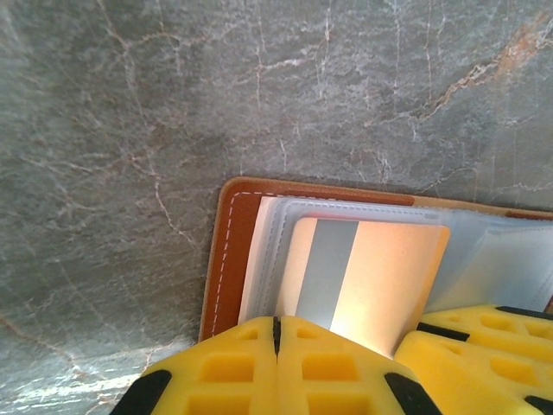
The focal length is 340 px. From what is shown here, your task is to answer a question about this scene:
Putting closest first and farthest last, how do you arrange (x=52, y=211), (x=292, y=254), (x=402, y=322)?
(x=52, y=211), (x=292, y=254), (x=402, y=322)

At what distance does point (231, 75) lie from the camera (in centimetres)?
7.2

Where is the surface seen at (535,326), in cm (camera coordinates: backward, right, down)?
(-11.5, 8.9, 4.0)

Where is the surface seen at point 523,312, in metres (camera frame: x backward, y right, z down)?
(-0.123, 0.092, 0.038)

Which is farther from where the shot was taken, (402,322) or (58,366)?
(402,322)

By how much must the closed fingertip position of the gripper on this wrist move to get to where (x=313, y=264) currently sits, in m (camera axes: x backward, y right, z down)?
(-0.001, 0.010, -0.019)

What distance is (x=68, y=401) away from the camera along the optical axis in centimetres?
8.9

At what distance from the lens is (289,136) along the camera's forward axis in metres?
0.082

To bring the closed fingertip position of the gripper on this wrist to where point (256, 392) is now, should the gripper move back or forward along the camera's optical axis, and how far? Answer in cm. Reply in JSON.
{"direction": "back", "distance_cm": 3.7}

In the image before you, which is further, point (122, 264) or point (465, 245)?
point (465, 245)

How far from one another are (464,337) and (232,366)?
0.081 metres

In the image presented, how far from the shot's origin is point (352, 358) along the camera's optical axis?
68mm

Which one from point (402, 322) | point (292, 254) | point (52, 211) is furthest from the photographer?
point (402, 322)

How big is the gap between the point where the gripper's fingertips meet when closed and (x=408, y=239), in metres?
0.049

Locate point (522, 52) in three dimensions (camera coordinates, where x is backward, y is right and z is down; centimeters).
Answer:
(-9.8, 7.3, -4.5)

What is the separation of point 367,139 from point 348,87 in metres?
0.015

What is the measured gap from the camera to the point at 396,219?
0.328ft

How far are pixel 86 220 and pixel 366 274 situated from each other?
7.6 centimetres

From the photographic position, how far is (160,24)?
0.064 metres

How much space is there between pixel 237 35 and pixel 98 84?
0.029 m

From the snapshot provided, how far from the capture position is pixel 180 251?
0.083 m

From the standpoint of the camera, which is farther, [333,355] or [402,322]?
[402,322]

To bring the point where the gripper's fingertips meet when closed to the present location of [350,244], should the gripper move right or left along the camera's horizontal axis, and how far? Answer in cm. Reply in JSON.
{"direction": "right", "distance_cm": 2.1}

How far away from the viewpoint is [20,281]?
0.072 metres

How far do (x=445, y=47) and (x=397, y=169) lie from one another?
0.034 metres

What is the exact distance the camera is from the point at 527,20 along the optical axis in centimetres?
9.4

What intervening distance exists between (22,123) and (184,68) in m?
0.031
